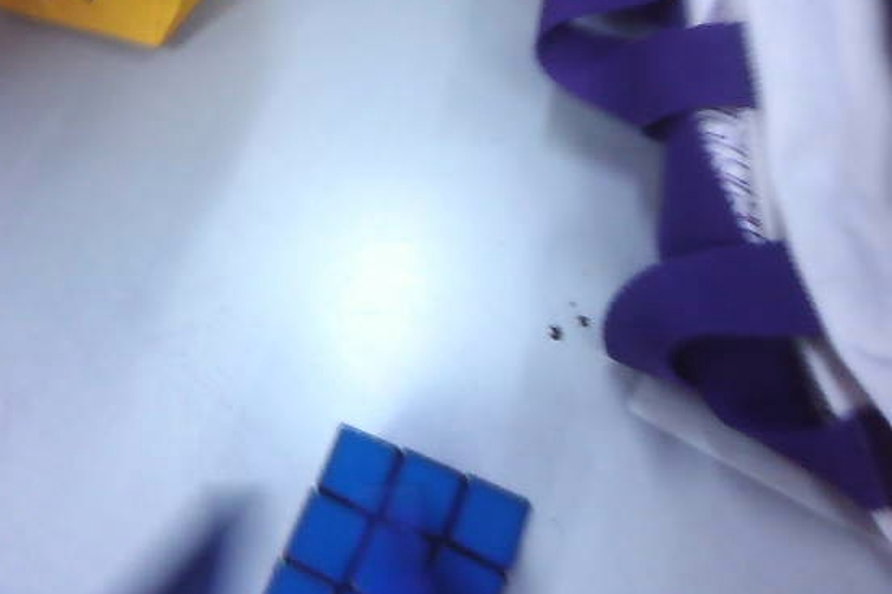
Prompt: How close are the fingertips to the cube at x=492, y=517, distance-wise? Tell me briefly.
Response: Distance is 12cm.

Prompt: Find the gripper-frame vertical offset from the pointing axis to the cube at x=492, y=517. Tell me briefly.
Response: Move the gripper 9cm down.

